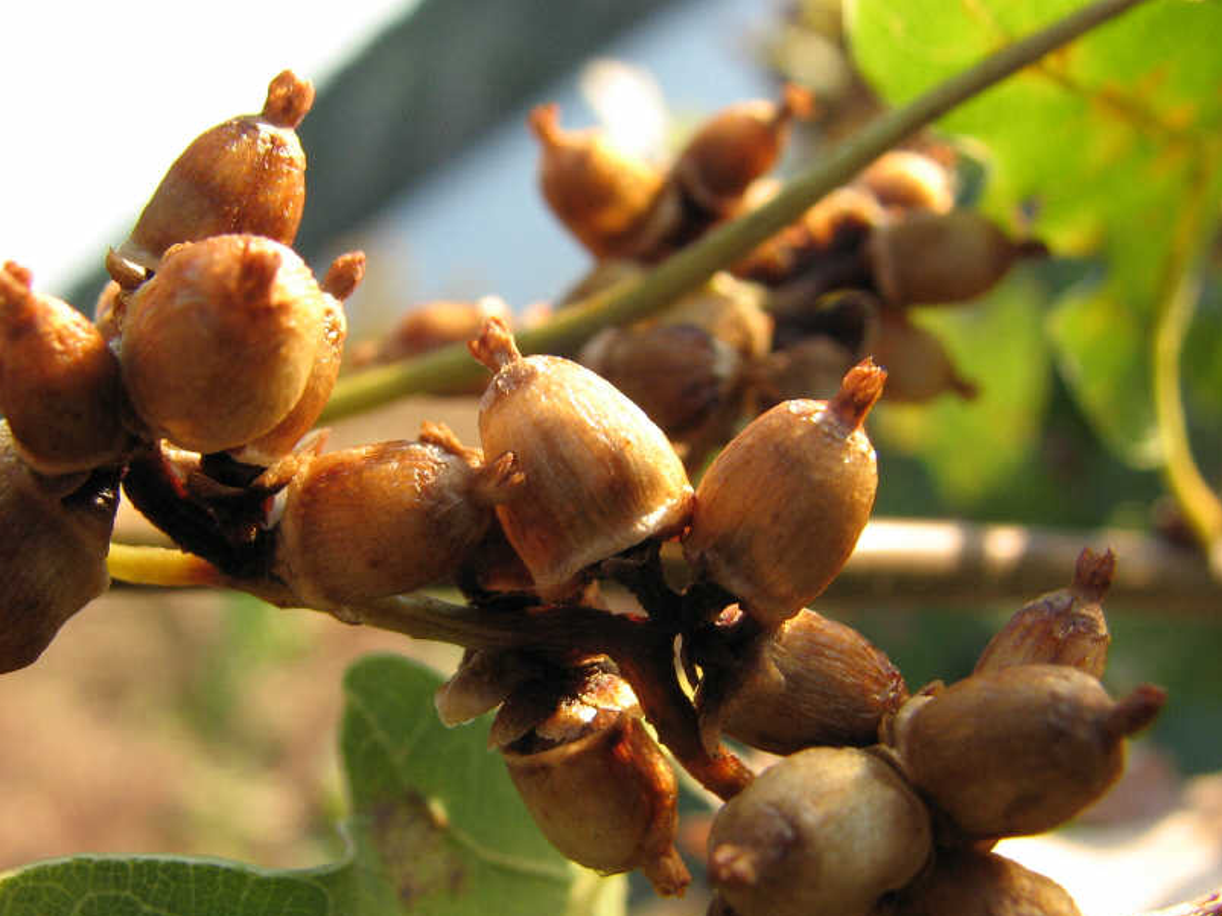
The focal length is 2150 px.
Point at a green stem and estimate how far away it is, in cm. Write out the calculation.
Position in the image: (1171, 400)
Edges: (1181, 230), (1204, 547)
Span in the image = sqrt((1204 - 1181)**2 + (547 - 230)**2) = 318 px
Physical span ~ 1.3 cm
Depth = focal length * physical span / span in the image = 2150 * 1.3 / 318 = 8.8 cm
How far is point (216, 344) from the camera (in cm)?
4.6
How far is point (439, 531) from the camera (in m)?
0.049
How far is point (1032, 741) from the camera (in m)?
0.046
